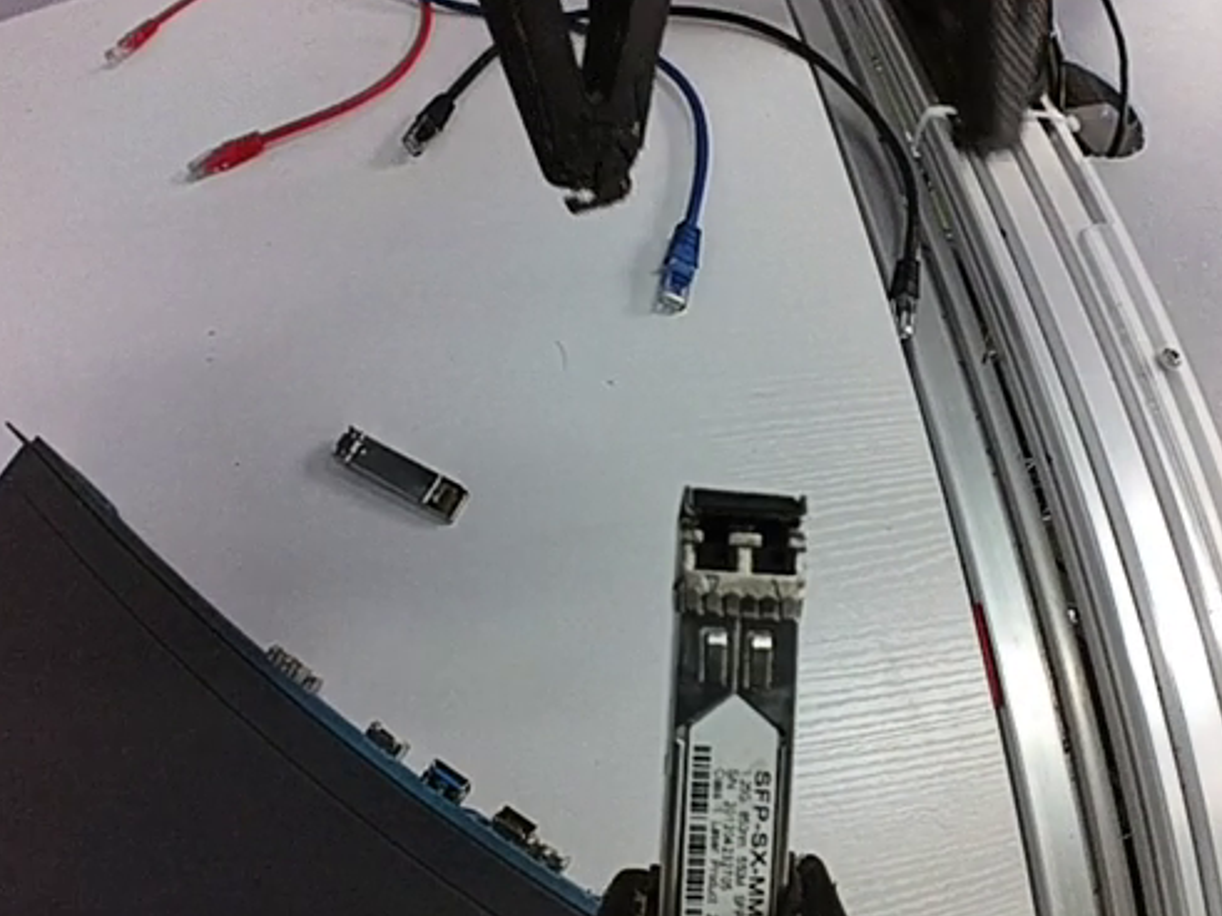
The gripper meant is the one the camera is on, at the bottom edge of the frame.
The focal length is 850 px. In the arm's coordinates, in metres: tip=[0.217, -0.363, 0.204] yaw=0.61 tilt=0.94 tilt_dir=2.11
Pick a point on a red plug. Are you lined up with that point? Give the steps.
Red plug: pixel (237, 150)
Going straight down, the gripper lands at: (666, 890)
Gap right in the image ≈ -0.239 m
Gap up in the image ≈ 0.329 m
Image right, in the arm's axes = (cos(yaw), sin(yaw)) = (cos(0.61), sin(0.61)) = (0.820, 0.573)
Image up, in the arm's axes = (-sin(yaw), cos(yaw)) = (-0.573, 0.820)
Move = gap right × image right + gap up × image up = -0.239 × (0.820, 0.573) + 0.329 × (-0.573, 0.820) = (-0.384, 0.133) m
Goal = tip + move = (0.217, -0.363) + (-0.384, 0.133) = (-0.167, -0.230) m
Length of the move = √((-0.384)² + 0.133²) = 0.406 m
Lined up (within 0.02 m)? 0.406 ≥ 0.02, so no
